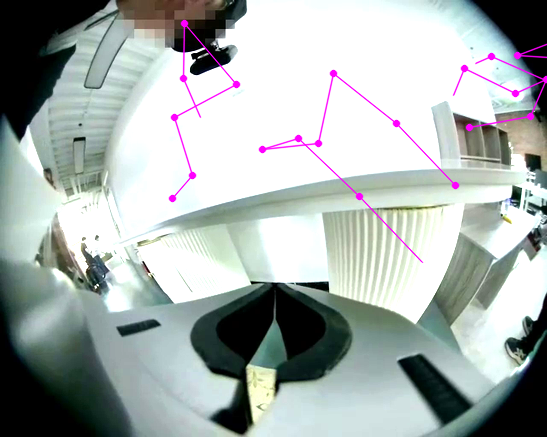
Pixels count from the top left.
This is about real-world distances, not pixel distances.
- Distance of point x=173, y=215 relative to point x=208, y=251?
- The Euclidean distance from point x=208, y=251 to point x=173, y=215 measures 848 mm.
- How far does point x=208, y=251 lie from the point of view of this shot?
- The depth of point x=208, y=251 is 437 mm.
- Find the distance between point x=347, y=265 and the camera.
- Point x=347, y=265 has a depth from the camera of 208 mm.
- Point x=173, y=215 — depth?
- From the lens, point x=173, y=215 is about 967 mm away.
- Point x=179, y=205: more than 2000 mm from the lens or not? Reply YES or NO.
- NO
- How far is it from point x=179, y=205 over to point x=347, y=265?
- A string stretched from point x=179, y=205 to point x=347, y=265 would measure 1144 mm.
